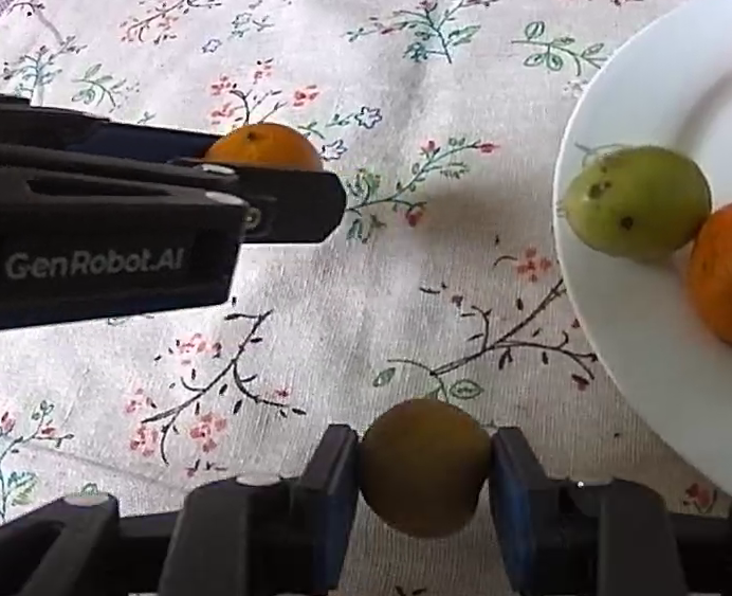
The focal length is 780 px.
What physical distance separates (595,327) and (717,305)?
0.03 m

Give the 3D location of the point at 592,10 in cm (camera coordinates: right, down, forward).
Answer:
(8.4, -10.7, 27.1)

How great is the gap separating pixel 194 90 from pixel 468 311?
16.3 cm

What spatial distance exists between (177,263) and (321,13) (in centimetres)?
21.6

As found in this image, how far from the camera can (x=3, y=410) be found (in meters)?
0.24

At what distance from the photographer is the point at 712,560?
8.4 cm

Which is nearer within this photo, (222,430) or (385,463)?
(385,463)

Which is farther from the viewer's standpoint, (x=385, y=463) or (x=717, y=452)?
(x=717, y=452)

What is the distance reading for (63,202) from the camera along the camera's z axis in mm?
107

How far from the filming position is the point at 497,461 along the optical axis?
0.396 ft

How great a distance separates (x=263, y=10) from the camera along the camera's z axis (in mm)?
330

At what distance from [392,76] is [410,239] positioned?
7.4 centimetres

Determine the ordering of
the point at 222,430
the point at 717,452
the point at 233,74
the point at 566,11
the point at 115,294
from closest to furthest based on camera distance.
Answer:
1. the point at 115,294
2. the point at 717,452
3. the point at 222,430
4. the point at 566,11
5. the point at 233,74

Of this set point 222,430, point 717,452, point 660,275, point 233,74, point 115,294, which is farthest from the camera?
point 233,74

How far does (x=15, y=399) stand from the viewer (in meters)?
0.24

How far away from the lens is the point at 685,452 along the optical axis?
0.16m

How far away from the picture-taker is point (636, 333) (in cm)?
18.0

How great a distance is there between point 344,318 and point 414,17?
0.14 m

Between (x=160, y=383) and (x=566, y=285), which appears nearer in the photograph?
(x=566, y=285)

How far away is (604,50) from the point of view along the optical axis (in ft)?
0.84

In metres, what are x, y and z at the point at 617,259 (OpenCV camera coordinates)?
(0.064, -0.009, 0.194)

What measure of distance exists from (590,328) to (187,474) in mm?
113

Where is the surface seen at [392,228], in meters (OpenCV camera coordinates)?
(0.008, -0.021, 0.238)
